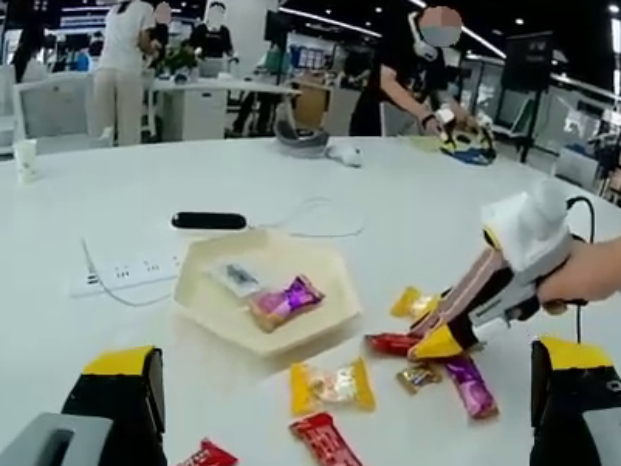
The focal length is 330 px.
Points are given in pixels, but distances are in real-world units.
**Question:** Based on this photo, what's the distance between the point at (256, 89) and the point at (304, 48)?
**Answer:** 298.4 centimetres

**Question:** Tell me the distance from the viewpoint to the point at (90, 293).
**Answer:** 32.3 centimetres

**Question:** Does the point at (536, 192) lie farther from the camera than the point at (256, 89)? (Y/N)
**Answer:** N

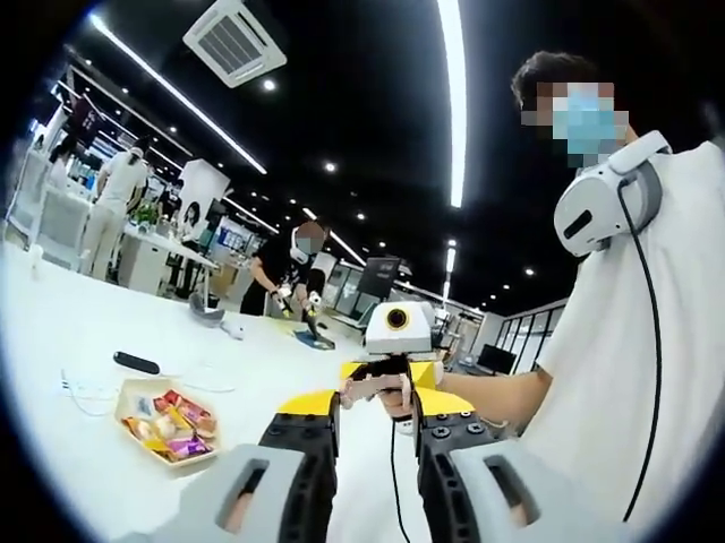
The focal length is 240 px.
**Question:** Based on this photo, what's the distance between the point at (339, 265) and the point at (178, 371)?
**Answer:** 538.9 centimetres

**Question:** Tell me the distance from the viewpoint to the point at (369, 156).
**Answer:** 297.8 centimetres

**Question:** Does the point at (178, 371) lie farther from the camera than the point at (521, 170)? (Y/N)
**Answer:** N

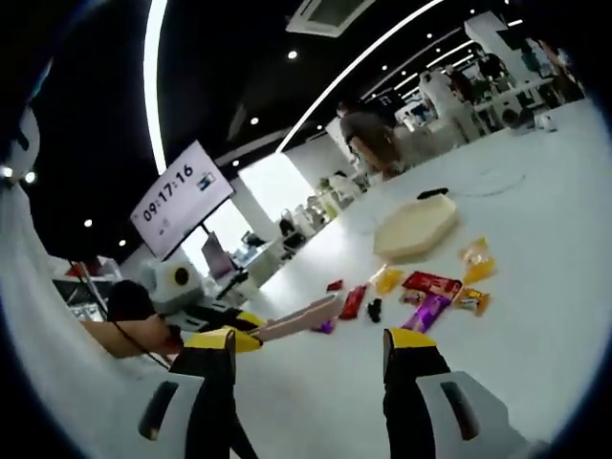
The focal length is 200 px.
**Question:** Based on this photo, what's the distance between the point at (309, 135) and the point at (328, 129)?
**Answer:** 66.3 centimetres

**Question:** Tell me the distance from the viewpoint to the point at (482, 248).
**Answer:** 20.5 centimetres

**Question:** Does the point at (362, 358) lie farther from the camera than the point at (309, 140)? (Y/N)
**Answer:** N

